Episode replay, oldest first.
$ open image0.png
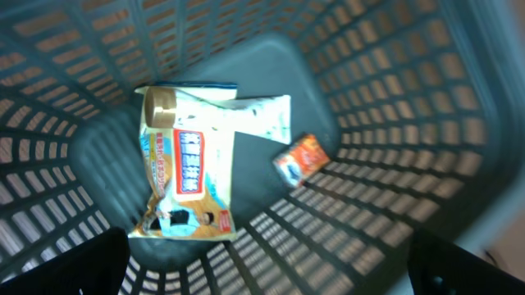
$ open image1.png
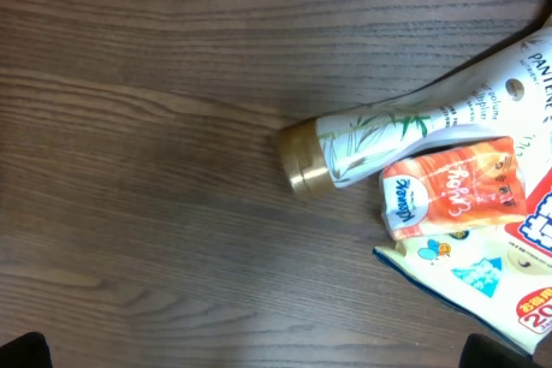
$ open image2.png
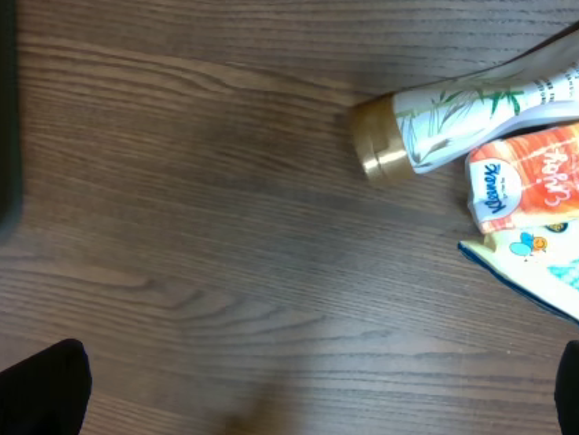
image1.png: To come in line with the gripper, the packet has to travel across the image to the left.
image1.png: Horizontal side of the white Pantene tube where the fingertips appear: left
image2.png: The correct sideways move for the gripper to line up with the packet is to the right.
